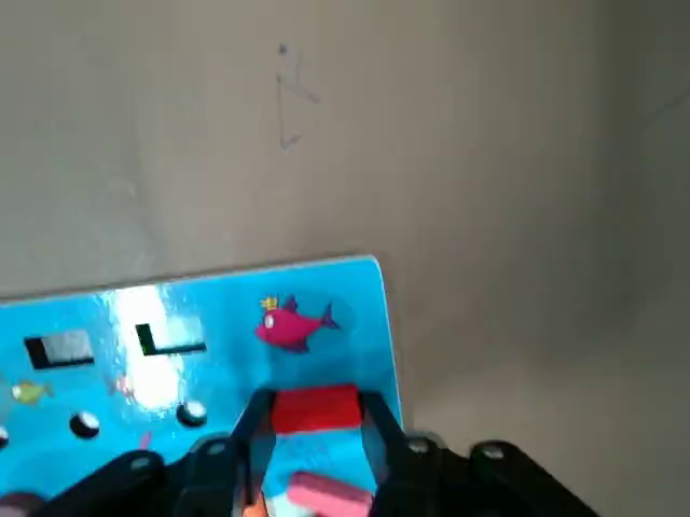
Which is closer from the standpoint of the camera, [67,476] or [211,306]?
[211,306]

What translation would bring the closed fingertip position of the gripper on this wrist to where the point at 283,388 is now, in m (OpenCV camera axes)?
(-0.016, -0.006, 0.003)

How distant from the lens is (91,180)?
14.7 cm

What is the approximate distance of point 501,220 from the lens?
0.143 m

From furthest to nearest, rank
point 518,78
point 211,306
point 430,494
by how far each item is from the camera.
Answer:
1. point 211,306
2. point 518,78
3. point 430,494

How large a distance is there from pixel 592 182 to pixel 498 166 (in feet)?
0.105

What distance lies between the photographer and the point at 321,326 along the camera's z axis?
152mm

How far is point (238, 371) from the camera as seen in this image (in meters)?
0.158

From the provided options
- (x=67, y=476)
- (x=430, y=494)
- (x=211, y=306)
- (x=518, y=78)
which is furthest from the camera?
(x=67, y=476)

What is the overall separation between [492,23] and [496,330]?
0.338ft

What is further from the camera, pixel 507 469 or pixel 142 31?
pixel 142 31

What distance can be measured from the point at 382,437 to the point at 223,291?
7.6 cm

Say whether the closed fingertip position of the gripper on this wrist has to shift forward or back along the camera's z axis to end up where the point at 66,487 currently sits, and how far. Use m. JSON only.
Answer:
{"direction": "forward", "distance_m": 0.019}

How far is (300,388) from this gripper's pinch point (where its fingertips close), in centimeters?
1.1

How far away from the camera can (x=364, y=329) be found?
15.2 centimetres

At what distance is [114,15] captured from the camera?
13.4 cm

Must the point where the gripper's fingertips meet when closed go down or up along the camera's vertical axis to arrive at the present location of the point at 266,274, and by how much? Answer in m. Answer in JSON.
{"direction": "up", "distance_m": 0.050}

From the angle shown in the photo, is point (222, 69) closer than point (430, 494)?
No

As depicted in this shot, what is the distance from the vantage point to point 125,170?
0.477 ft

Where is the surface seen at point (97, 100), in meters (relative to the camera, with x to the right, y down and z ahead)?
(-0.084, -0.054, 0.141)

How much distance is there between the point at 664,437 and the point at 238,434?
160 millimetres

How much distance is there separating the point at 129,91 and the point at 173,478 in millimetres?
121

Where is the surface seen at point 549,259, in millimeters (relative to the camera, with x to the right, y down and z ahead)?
(71, 0, 146)

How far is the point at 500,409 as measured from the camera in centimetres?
16.1

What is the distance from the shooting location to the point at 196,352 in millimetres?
158

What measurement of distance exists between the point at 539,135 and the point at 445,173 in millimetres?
33

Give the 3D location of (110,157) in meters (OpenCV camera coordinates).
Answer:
(-0.082, -0.036, 0.145)
